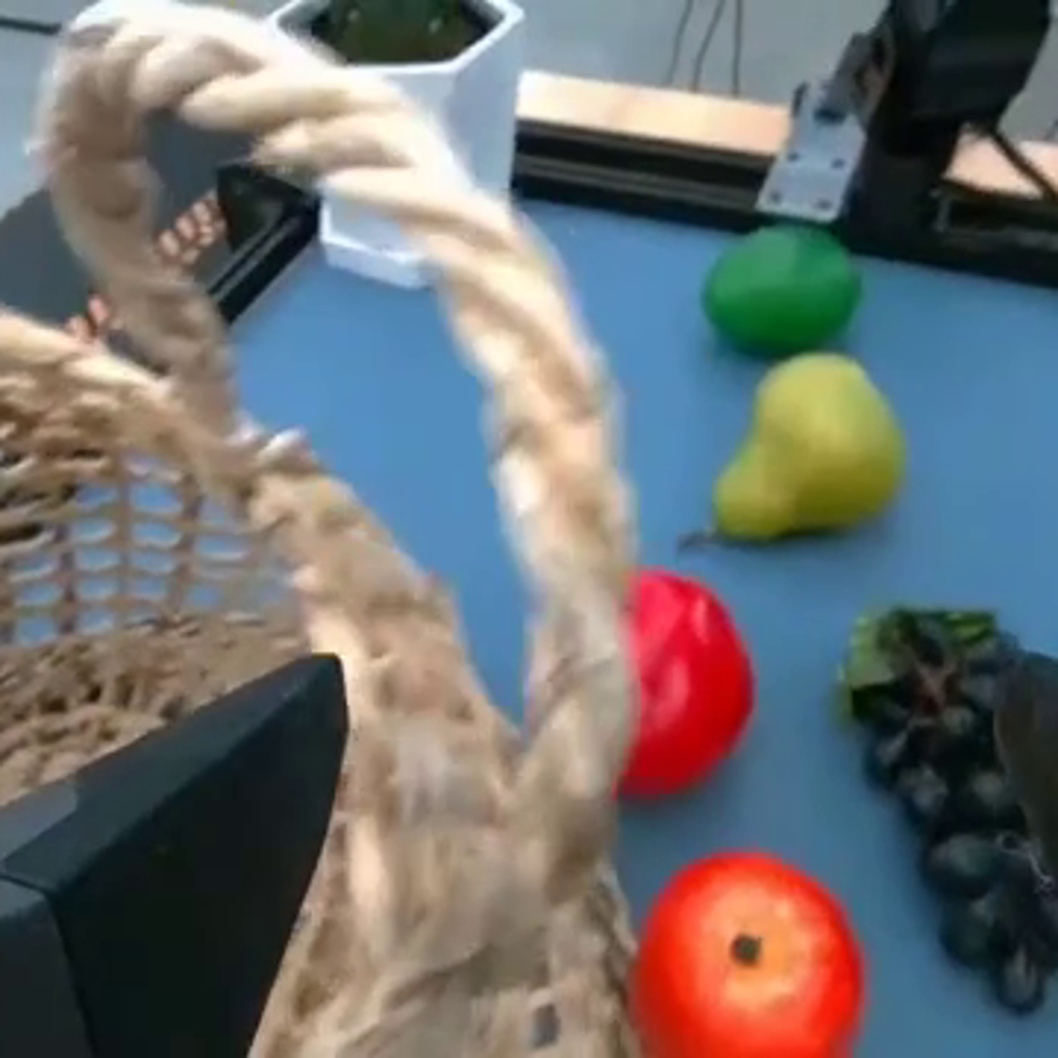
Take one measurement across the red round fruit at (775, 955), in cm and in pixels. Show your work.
Real size ~ 6.7 cm
Edge pixels: (639, 955), (859, 955)
Apparent size = 859 - 639 = 220 px
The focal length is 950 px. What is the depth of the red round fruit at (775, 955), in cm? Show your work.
Depth = focal length * real size / apparent size = 950 * 6.7 / 220 = 28.9 cm
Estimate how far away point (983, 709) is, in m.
0.36
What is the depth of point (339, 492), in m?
0.20
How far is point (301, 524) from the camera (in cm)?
18.6
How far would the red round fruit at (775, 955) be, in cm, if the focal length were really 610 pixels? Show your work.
Depth = focal length * real size / apparent size = 610 * 6.7 / 220 = 18.6 cm
